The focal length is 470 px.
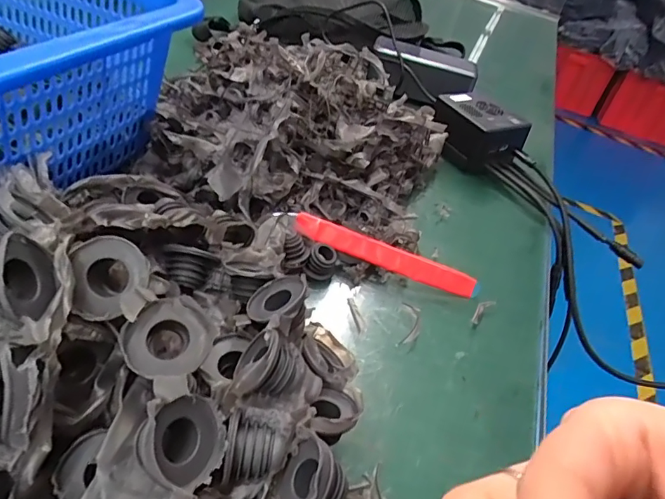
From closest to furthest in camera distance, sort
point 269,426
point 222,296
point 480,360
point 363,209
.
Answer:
point 269,426
point 222,296
point 480,360
point 363,209

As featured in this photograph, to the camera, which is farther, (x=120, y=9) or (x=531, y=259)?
(x=531, y=259)

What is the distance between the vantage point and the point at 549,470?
0.10 metres

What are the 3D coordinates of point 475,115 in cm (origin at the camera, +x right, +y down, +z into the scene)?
(14.3, -13.3, 45.6)

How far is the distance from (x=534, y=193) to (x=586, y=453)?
382 mm

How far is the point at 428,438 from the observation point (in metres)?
0.25

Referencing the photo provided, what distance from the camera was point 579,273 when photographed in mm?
1255

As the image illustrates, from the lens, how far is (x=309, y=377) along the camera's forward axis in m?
0.21

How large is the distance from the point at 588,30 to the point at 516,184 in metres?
2.45

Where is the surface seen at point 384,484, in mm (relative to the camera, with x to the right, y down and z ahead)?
(25, 114, 226)

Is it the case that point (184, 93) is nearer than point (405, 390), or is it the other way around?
point (405, 390)

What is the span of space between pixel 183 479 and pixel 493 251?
11.99 inches

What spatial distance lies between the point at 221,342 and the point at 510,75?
1.47 meters

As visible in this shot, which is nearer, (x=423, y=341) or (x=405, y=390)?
(x=405, y=390)

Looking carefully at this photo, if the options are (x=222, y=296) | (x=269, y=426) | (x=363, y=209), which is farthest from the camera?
(x=363, y=209)

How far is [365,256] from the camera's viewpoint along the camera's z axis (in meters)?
0.33

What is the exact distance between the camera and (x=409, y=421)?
253 millimetres

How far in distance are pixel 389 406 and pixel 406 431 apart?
16mm

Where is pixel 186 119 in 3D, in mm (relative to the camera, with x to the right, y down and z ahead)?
(-110, -99, 367)

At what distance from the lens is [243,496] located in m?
0.18

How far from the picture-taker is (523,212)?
427mm

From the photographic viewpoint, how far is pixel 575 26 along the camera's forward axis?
2302 mm

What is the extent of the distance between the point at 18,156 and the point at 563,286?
0.43m
